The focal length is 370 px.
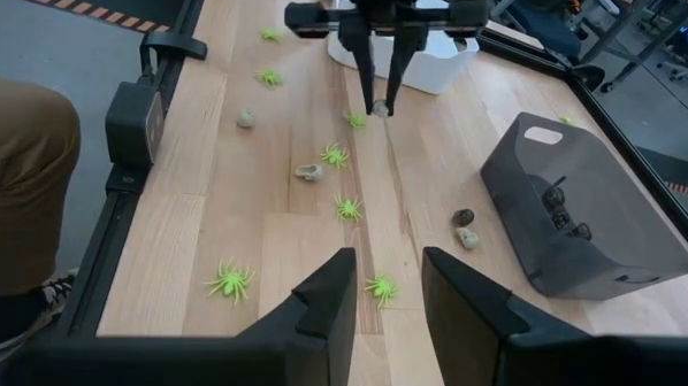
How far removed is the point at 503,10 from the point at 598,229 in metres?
2.40

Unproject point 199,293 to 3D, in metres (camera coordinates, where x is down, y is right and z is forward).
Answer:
(0.067, -0.096, 0.249)

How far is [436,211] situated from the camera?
0.39 meters

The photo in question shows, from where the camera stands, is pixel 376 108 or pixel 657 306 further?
pixel 657 306

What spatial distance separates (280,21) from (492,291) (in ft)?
1.71

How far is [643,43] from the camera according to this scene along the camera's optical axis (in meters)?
3.54

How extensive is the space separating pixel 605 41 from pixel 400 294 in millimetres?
3686

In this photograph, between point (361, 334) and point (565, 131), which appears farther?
point (565, 131)

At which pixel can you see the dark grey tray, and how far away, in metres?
(583, 219), 0.451 metres

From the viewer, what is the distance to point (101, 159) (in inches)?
46.92

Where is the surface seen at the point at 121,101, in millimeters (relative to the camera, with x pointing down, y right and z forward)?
(-64, -156, 262)

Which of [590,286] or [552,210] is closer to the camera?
[590,286]

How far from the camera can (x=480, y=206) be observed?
420 millimetres

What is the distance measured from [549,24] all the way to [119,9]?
2454mm

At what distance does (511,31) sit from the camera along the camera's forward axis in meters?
0.85

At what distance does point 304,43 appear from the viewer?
500 mm

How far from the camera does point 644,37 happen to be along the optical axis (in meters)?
3.52

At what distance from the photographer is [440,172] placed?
0.43 meters
